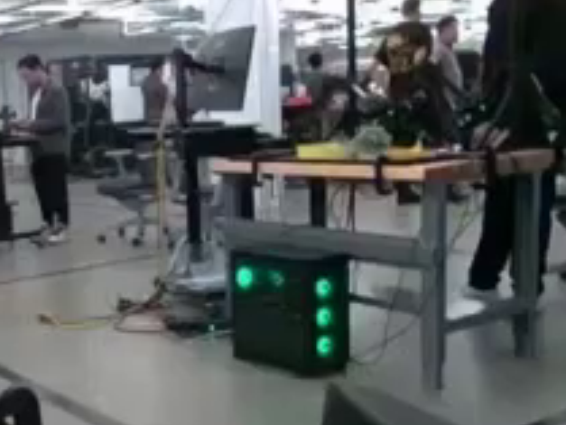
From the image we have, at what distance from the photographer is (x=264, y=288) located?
3.81 m

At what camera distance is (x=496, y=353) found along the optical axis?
401.3 centimetres

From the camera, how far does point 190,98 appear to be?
4.21 metres

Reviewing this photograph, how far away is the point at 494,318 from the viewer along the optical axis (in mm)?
3963

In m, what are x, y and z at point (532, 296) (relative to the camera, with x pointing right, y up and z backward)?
(1.004, -0.362, -4.036)

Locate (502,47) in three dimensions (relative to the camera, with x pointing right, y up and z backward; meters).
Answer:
(0.837, 0.653, -3.906)

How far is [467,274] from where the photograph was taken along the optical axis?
13.954 feet

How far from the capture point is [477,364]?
152.95 inches

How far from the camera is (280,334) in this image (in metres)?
3.77

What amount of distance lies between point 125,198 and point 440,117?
2.55 meters

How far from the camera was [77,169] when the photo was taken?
19.490ft

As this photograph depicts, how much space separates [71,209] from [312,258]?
2848 millimetres

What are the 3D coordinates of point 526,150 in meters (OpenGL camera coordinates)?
(0.908, 0.233, -3.786)

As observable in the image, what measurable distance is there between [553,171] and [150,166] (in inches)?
107.50

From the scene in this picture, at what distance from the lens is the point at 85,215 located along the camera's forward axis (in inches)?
236.86

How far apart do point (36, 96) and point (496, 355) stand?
128.33 inches
